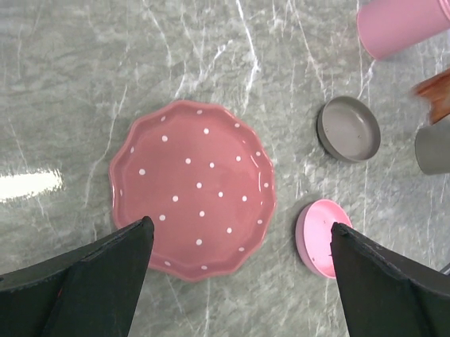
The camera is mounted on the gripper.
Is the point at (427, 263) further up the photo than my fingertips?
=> No.
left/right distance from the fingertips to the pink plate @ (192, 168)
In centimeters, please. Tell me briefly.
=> 6.5 cm left or so.
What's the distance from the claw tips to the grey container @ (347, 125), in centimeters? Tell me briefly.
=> The gap is 41.5 cm.
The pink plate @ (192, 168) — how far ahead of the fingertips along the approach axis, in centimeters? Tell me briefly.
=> Around 16.0 cm to go.
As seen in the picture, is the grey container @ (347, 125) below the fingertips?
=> No.
